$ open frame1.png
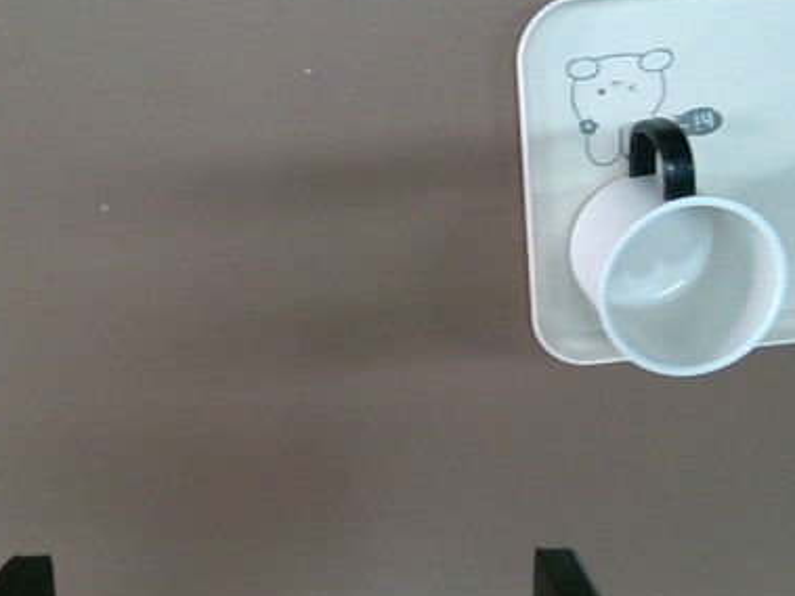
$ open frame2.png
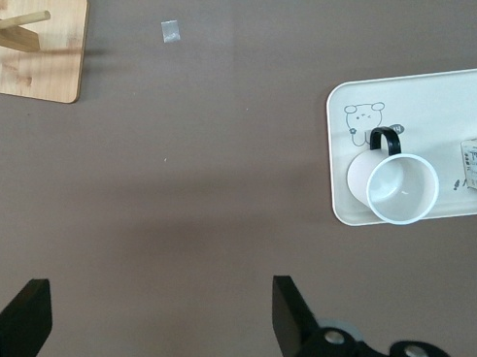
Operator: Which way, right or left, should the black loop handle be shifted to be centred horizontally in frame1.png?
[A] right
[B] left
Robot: B
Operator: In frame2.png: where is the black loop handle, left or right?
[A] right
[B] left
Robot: A
